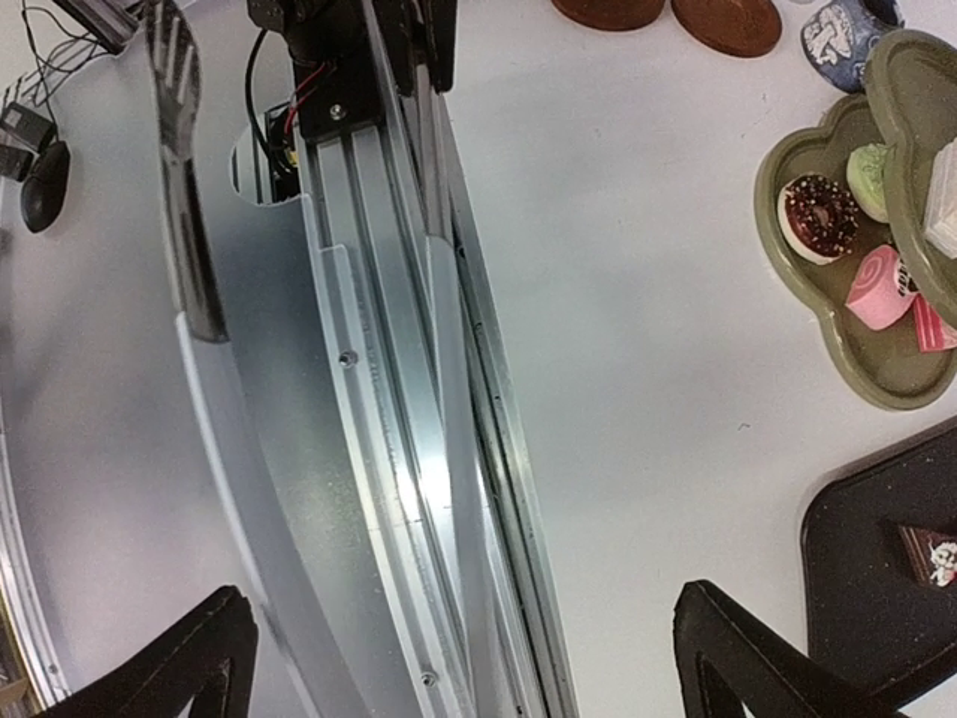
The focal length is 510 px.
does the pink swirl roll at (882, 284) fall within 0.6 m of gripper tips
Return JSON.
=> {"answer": true}
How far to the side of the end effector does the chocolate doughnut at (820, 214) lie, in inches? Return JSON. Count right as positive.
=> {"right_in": 10.4}
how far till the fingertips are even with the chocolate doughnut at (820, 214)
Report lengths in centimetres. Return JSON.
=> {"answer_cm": 26.1}
